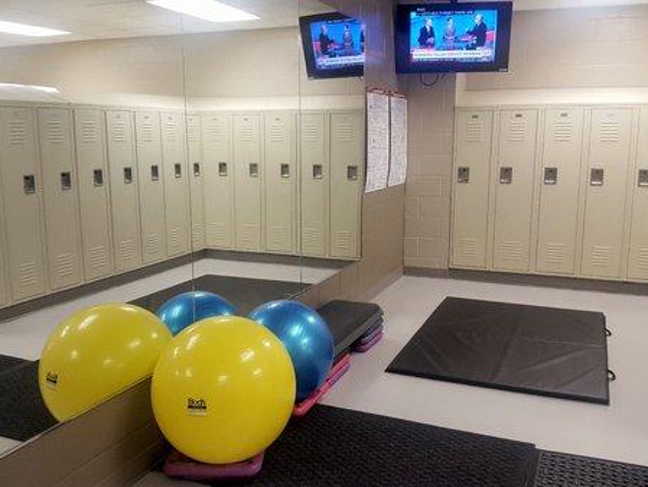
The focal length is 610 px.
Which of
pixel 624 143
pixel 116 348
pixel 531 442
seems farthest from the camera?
pixel 624 143

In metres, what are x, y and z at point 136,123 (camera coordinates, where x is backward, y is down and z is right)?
(-3.26, -0.63, -0.99)

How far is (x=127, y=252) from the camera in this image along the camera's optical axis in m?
3.33

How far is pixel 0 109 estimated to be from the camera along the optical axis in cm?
233

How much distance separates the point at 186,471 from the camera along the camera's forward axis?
8.24ft

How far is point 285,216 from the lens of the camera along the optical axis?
16.6 feet

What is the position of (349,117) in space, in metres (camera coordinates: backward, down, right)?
(-5.00, -1.03, 0.21)

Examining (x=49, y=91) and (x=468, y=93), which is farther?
(x=468, y=93)

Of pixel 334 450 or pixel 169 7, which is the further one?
pixel 169 7

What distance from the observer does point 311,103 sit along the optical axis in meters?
4.82

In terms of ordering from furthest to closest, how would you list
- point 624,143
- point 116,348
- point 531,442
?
1. point 624,143
2. point 531,442
3. point 116,348

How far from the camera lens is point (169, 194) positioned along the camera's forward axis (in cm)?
357

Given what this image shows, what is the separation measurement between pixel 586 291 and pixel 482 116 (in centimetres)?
190

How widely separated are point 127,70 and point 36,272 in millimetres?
1114

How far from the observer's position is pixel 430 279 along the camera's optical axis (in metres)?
6.13

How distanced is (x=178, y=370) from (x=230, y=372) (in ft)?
0.66

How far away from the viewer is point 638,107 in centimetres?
523

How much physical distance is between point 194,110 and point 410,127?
2.87m

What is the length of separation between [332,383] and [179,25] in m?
2.21

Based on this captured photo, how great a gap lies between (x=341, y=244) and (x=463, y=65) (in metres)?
1.90

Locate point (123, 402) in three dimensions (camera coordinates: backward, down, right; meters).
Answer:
(-2.54, 0.65, -0.83)

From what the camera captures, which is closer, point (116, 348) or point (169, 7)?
point (116, 348)

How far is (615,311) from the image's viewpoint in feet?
16.3
